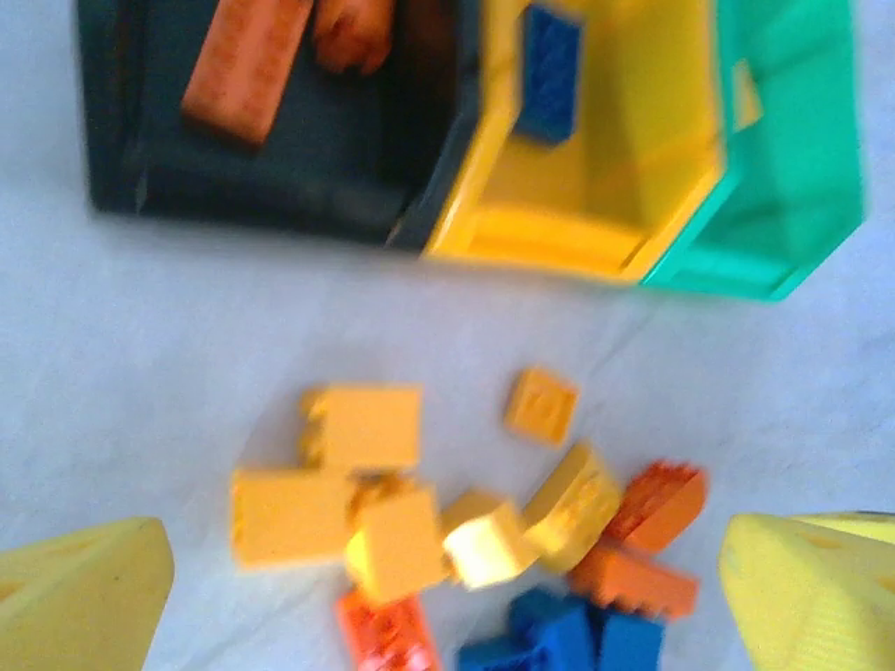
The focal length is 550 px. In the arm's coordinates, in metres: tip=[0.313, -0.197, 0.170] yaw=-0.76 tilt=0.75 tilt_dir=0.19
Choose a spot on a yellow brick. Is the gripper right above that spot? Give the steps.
Yellow brick: pixel (574, 506)
Spot straight below the gripper: (283, 474)
Offset right in the picture ≈ 0.139 m
Offset up in the picture ≈ -0.023 m
Picture right, in the arm's axes = (cos(yaw), sin(yaw)) = (cos(-0.76), sin(-0.76)) = (0.725, -0.689)
Picture up, in the arm's axes = (-sin(yaw), cos(yaw)) = (0.689, 0.725)
Move = offset right × picture right + offset up × picture up = 0.139 × (0.725, -0.689) + (-0.023) × (0.689, 0.725) = (0.085, -0.112) m
Goal = tip + move = (0.313, -0.197) + (0.085, -0.112) = (0.398, -0.309) m
Distance to move = √(0.085² + (-0.112)²) = 0.141 m
Lined up (within 0.02 m)? 0.141 ≥ 0.02, so no
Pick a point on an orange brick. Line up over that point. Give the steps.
Orange brick: pixel (663, 499)
Spot straight below the gripper: (283, 474)
Offset right in the picture ≈ 0.193 m
Offset up in the picture ≈ -0.023 m
Picture right, in the arm's axes = (cos(yaw), sin(yaw)) = (cos(-0.76), sin(-0.76)) = (0.725, -0.689)
Picture up, in the arm's axes = (-sin(yaw), cos(yaw)) = (0.689, 0.725)
Move = offset right × picture right + offset up × picture up = 0.193 × (0.725, -0.689) + (-0.023) × (0.689, 0.725) = (0.124, -0.150) m
Goal = tip + move = (0.313, -0.197) + (0.124, -0.150) = (0.437, -0.347) m
Distance to move = √(0.124² + (-0.150)²) = 0.195 m
Lined up to begin with (within 0.02 m)? 0.195 ≥ 0.02, so no
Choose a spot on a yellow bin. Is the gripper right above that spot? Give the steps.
Yellow bin: pixel (592, 206)
Spot straight below the gripper: (283, 474)
Offset right in the picture ≈ 0.165 m
Offset up in the picture ≈ 0.134 m
Picture right, in the arm's axes = (cos(yaw), sin(yaw)) = (cos(-0.76), sin(-0.76)) = (0.725, -0.689)
Picture up, in the arm's axes = (-sin(yaw), cos(yaw)) = (0.689, 0.725)
Move = offset right × picture right + offset up × picture up = 0.165 × (0.725, -0.689) + 0.134 × (0.689, 0.725) = (0.212, -0.017) m
Goal = tip + move = (0.313, -0.197) + (0.212, -0.017) = (0.525, -0.214) m
Distance to move = √(0.212² + (-0.017)²) = 0.213 m
Lined up (within 0.02 m)? 0.213 ≥ 0.02, so no
